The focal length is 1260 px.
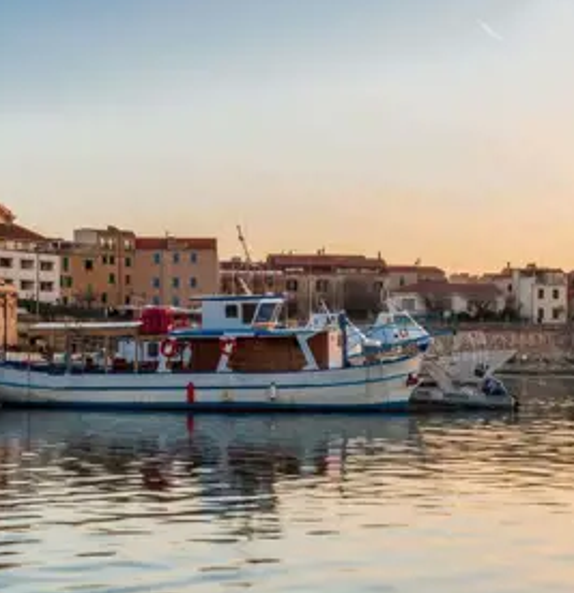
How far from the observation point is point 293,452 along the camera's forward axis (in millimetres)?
26069

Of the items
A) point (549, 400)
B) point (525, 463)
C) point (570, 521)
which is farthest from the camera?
point (549, 400)

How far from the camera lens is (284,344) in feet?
133

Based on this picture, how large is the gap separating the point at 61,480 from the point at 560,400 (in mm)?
36882

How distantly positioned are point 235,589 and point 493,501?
7446mm

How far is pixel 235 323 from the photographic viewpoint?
135 ft

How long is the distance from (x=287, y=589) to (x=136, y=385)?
30.5 meters

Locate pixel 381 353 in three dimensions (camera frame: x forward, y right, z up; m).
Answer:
(41.96, 3.14, -1.91)

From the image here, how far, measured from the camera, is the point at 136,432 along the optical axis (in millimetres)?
32441

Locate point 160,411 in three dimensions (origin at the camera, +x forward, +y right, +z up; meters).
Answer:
(40.29, -4.06, -3.69)

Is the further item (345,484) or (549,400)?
(549,400)

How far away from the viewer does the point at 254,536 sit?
46.8ft

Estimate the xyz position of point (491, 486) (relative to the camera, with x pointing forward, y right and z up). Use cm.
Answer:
(1953, 318, -297)

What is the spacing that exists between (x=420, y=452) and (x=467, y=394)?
16.6 m

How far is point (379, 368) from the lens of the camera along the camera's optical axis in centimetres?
3933

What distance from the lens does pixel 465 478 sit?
20.8 metres

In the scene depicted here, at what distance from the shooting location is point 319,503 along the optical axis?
17.4 m

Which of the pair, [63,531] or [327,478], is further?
[327,478]

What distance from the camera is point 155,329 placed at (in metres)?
47.3

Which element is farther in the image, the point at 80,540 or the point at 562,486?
the point at 562,486

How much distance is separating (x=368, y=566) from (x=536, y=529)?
3.45 m

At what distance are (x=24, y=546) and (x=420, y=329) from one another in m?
30.9

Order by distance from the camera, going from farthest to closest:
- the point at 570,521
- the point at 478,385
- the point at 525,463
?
the point at 478,385
the point at 525,463
the point at 570,521
